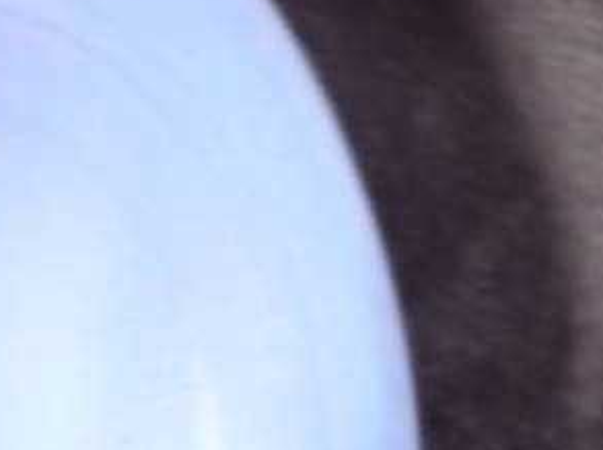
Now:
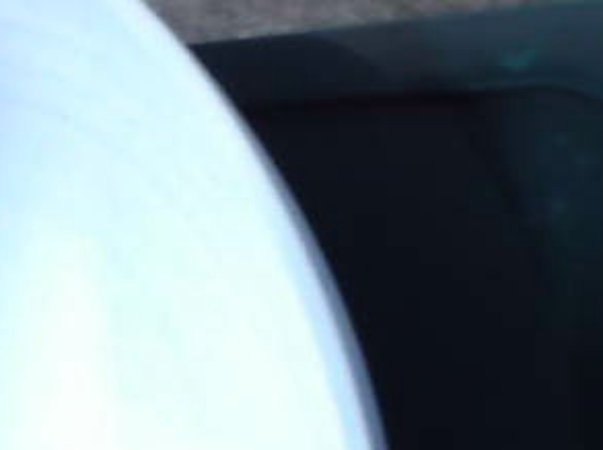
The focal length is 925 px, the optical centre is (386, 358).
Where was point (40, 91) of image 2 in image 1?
out of view
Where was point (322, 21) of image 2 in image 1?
out of view
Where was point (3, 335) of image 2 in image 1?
out of view
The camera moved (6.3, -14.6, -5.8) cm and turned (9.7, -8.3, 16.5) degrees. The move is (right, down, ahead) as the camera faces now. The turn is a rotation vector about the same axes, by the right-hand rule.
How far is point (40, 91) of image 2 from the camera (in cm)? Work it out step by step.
Match in image 1: out of view, so can't triangulate
Depth ~ 14.0 cm
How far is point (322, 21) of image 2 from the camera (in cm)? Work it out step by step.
Match in image 1: out of view, so can't triangulate
Depth ~ 14.0 cm
